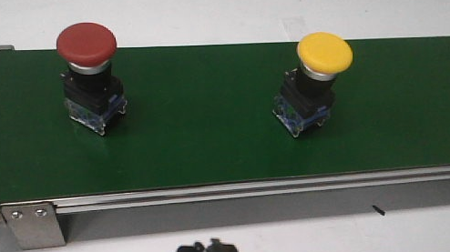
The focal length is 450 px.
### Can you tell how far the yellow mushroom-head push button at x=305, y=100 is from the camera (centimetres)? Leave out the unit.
32.4

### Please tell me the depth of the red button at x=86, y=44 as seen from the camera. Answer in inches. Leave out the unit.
11.2

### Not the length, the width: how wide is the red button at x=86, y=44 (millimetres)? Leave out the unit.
36

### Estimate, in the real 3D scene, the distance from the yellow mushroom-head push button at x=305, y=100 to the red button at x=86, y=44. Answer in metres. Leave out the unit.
0.156

